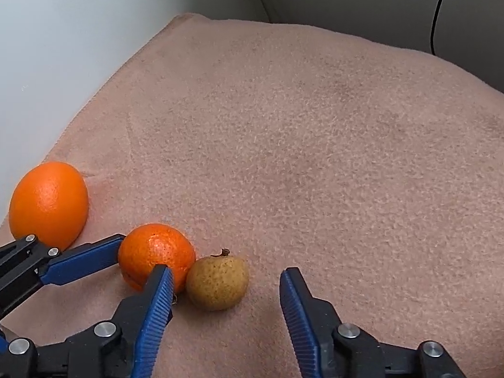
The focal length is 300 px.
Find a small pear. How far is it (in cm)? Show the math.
Location: (216, 280)
Endpoints: (187, 294), (248, 269)
Span in the image = sqrt((248 - 187)**2 + (294 - 269)**2) = 66 px
Actual span ~ 3.0 cm
Distance = focal length * actual span / span in the image = 300 * 3.0 / 66 = 13.6 cm
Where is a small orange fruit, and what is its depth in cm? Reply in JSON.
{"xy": [48, 202], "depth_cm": 18.3}
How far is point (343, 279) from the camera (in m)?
0.121
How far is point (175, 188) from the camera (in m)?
0.188
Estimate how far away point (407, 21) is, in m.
0.232
